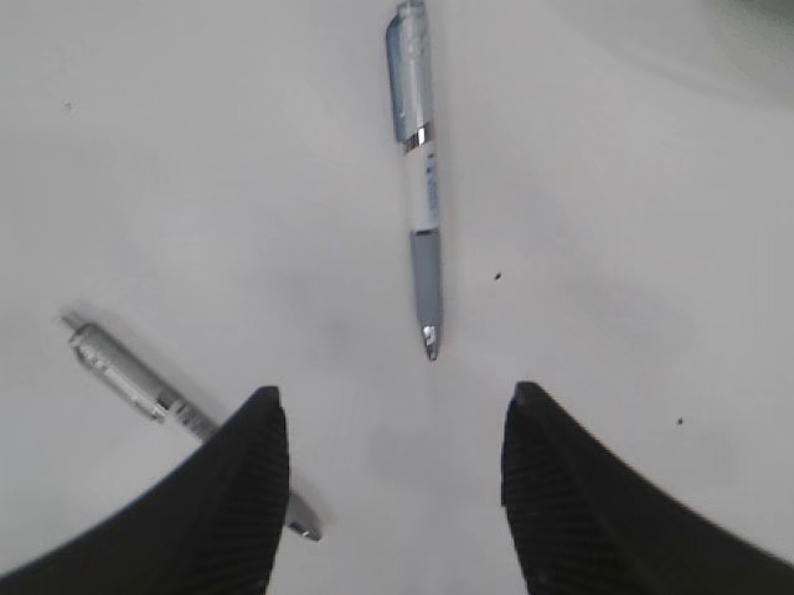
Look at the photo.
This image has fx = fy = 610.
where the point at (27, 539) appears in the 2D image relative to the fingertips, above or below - Below.
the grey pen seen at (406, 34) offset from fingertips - 8 millimeters to the right, 61 millimeters up and 146 millimeters forward.
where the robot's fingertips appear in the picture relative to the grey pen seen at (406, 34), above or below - Below.
